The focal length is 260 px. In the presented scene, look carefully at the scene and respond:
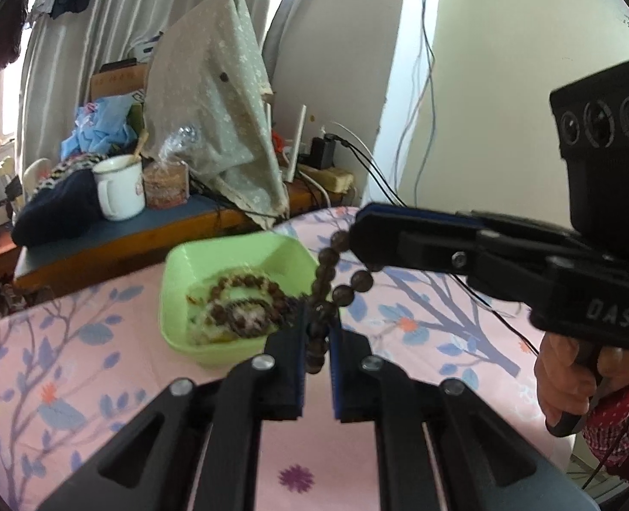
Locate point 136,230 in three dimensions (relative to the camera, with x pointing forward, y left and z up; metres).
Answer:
(0.326, 0.263, 0.036)

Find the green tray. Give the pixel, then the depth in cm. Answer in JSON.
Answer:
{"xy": [173, 309], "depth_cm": 23.4}

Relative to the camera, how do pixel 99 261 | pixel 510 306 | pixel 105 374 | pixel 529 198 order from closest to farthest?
pixel 105 374
pixel 99 261
pixel 510 306
pixel 529 198

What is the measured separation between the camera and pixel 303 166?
553 millimetres

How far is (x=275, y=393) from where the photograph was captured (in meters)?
0.070

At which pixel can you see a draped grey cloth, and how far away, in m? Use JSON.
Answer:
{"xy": [221, 121], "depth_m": 0.355}

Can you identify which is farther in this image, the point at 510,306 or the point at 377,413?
the point at 510,306

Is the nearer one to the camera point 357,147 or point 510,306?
point 510,306

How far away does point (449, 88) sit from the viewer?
44.7 centimetres

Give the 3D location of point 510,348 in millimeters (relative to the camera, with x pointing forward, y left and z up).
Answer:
(279, -275, -133)

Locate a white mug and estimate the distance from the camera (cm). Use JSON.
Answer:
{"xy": [121, 189], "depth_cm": 30.7}

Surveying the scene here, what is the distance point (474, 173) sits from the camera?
1.559ft

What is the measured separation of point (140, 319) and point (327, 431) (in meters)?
0.234

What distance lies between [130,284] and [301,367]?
32.5 cm

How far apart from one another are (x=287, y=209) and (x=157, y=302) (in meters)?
0.285

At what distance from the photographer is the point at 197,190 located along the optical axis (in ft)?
1.414

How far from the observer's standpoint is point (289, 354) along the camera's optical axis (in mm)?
87

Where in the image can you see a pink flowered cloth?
(97, 365)

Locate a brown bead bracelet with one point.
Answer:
[327,262]

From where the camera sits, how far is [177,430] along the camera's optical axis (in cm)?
5.0

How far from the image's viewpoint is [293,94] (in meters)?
0.618

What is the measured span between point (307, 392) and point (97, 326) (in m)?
0.252
